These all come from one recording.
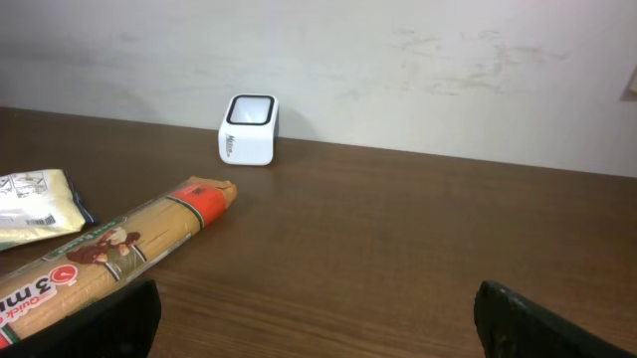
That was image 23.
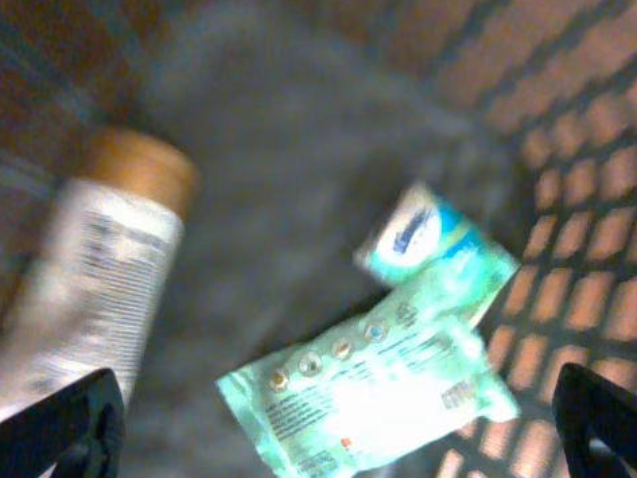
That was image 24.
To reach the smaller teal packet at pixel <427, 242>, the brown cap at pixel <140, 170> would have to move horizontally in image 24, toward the right.
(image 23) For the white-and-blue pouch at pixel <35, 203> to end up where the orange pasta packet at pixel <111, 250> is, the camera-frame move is 14 cm right, 4 cm down and 8 cm back.
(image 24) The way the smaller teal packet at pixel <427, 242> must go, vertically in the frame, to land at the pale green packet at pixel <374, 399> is down.
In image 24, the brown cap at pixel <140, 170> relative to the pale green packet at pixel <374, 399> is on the left.
